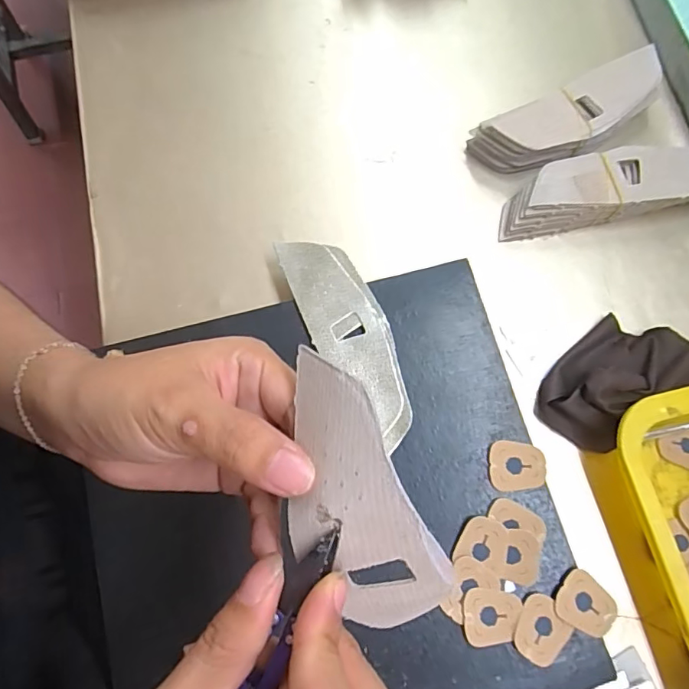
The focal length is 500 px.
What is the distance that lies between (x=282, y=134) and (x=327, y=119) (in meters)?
0.043

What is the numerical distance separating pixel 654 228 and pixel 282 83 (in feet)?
1.137

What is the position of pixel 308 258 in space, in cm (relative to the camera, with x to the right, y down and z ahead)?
(-2.8, -6.6, 38.1)

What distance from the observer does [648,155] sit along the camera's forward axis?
39.8 centimetres

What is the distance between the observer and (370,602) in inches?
7.39

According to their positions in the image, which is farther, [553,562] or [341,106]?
[341,106]

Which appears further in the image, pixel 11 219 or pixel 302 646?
pixel 11 219

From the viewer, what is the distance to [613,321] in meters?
0.388

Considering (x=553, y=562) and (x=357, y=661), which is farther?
(x=553, y=562)

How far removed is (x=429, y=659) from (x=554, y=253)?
316 mm

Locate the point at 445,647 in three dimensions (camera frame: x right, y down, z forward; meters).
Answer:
(0.064, 0.192, 0.317)

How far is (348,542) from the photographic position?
0.542 feet

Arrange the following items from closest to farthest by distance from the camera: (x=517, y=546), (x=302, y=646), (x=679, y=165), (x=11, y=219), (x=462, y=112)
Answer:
(x=302, y=646), (x=517, y=546), (x=679, y=165), (x=462, y=112), (x=11, y=219)

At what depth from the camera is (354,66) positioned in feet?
1.511

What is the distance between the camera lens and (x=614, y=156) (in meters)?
0.401

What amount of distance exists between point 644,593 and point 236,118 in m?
0.487

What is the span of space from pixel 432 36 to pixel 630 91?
18.2 cm

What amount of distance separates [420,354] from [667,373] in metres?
0.193

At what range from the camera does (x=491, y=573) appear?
0.326 meters

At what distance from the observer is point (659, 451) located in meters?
0.369

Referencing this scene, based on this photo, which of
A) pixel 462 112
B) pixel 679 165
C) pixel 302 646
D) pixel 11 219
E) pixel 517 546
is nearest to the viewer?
pixel 302 646

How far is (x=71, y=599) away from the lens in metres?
0.329

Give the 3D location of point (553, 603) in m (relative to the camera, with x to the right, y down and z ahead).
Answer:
(0.135, 0.167, 0.322)
